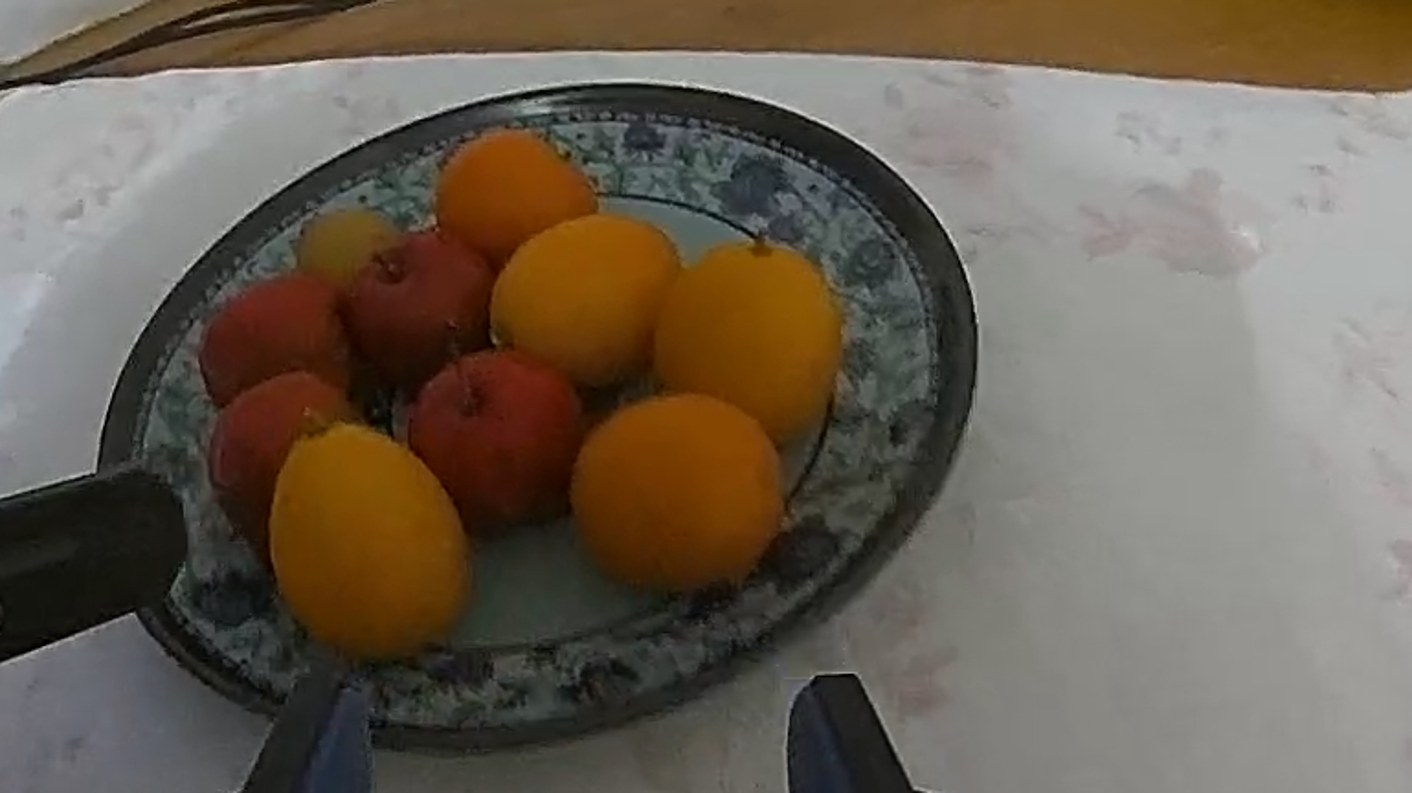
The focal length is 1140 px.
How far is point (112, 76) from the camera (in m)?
0.405
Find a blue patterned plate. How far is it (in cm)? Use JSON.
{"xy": [557, 652], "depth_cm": 18.2}
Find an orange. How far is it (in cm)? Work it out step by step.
Pixel: (678, 494)
Edge pixels: (571, 492), (781, 492)
Size in pixels = 781 − 571 = 210 px
Actual size ≈ 3.3 cm
Depth = focal length × actual size / size in pixels = 1140 × 3.3 / 210 = 17.9 cm
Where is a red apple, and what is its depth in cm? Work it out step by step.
Pixel: (494, 419)
Edge pixels: (453, 364), (563, 513)
Size in pixels = √((563 − 453)² + (513 − 364)²) = 185 px
Actual size ≈ 3.1 cm
Depth = focal length × actual size / size in pixels = 1140 × 3.1 / 185 = 19.1 cm
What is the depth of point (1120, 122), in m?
0.258
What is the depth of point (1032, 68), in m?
0.285
